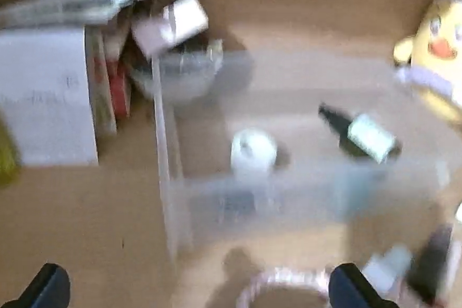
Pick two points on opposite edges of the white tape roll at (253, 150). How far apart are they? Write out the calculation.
Real span ≈ 4.1 cm
Edges: (231, 152), (279, 152)
Span in the image = 279 - 231 = 48 px
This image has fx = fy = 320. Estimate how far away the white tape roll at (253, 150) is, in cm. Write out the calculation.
Depth = focal length × real span / span in the image = 320 × 4.1 / 48 = 27.3 cm
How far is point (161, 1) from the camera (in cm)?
27.4
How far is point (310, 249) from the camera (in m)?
0.234
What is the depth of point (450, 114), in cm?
31.9
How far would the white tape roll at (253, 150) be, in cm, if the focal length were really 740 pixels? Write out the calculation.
Depth = focal length × real span / span in the image = 740 × 4.1 / 48 = 63.2 cm
